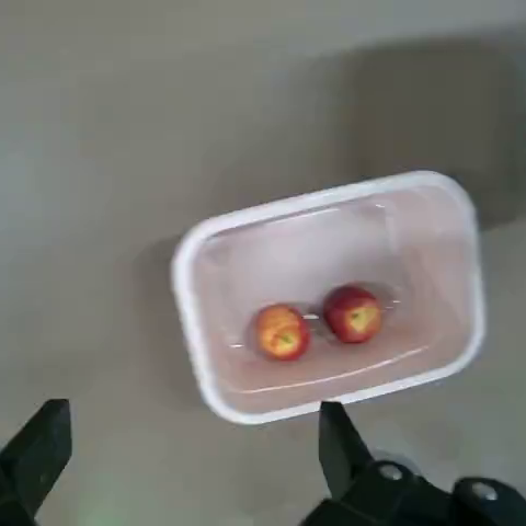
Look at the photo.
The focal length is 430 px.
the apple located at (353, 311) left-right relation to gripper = right
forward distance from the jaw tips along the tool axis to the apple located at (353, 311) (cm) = 37.8
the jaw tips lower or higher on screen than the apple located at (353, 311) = lower
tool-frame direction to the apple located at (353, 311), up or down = down
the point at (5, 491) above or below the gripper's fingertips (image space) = below
